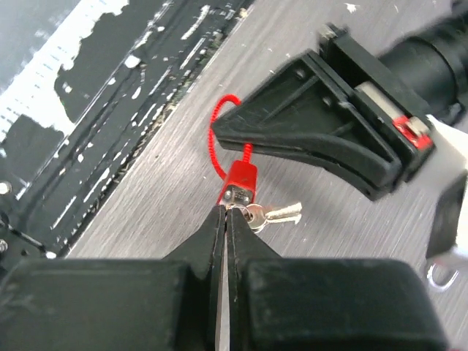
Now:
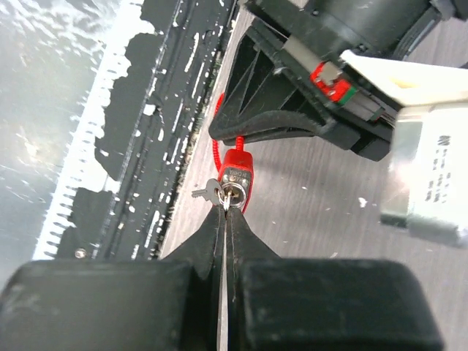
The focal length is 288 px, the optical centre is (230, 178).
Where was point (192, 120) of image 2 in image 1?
[173, 90]
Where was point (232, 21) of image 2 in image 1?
[242, 9]
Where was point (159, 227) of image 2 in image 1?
[105, 185]
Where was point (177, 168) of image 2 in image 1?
[142, 133]
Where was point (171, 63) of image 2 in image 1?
[170, 24]
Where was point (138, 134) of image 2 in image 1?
[112, 82]
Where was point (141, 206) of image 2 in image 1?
[91, 158]
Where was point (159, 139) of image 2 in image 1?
[133, 96]
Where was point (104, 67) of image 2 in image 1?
out of view
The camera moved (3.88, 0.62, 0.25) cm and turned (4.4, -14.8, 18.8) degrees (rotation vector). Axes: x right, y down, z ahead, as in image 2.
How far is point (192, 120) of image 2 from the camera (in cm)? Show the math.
Same point in image 1: (173, 90)
Lens distortion: small
Corrected for the turn = (173, 90) rotated by (-4.4, 14.8, -18.8) degrees = (227, 126)
Disparity in x = 227 - 192 = 35 px
Pixels from centre = 227 - 230 = -3 px
Depth = (focal length · move right - pixels from centre · move ahead) / disparity = (288 · 3.88 - (-3) · 0.25) / 35 = (1117.44 - (-0.75)) / 35 = 1118.19 / 35 = 31.9 cm
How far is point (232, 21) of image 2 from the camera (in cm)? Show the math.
Same point in image 1: (242, 9)
Lens distortion: small
Corrected for the turn = (242, 9) rotated by (-4.4, 14.8, -18.8) degrees = (264, 27)
Disparity in x = 264 - 232 = 32 px
Pixels from centre = 264 - 230 = 34 px
Depth = (focal length · move right - pixels from centre · move ahead) / disparity = (288 · 3.88 - 34 · 0.25) / 32 = (1117.44 - 8.5) / 32 = 1108.94 / 32 = 34.7 cm
